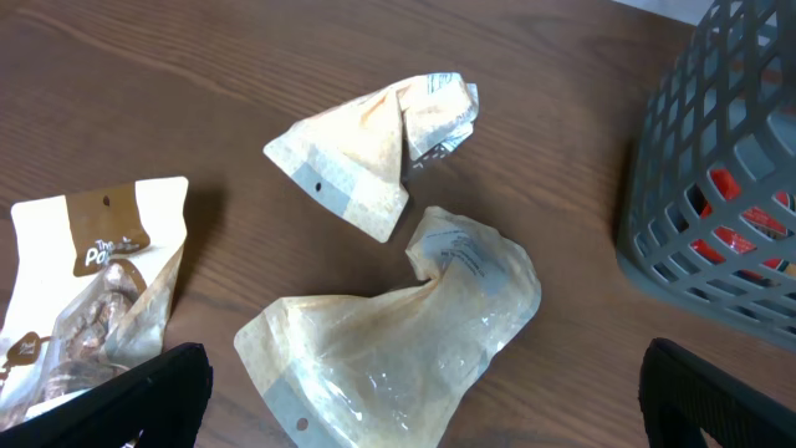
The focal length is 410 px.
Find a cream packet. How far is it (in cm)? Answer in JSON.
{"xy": [363, 365], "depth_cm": 26.0}
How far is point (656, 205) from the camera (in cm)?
28.6
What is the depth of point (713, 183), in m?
0.23
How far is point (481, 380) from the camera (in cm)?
30.0
